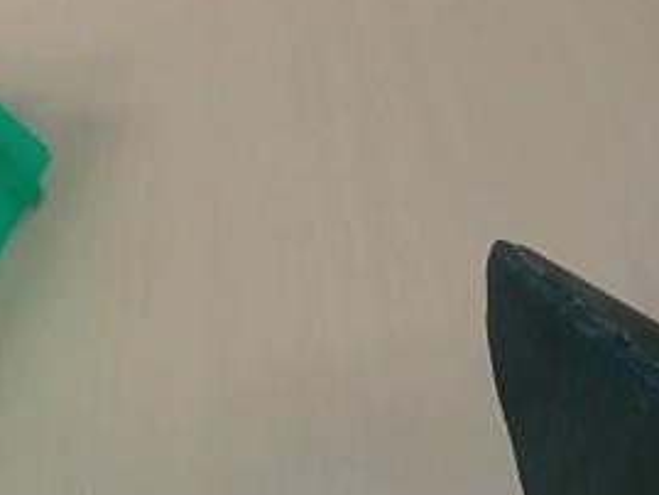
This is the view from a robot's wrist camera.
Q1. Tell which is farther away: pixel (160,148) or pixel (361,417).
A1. pixel (160,148)

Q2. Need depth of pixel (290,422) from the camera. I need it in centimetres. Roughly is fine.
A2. 36 cm

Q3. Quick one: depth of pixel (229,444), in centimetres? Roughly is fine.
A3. 37 cm

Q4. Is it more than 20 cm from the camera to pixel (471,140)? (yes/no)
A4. yes

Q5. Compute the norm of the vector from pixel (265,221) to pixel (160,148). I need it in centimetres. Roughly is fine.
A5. 8 cm

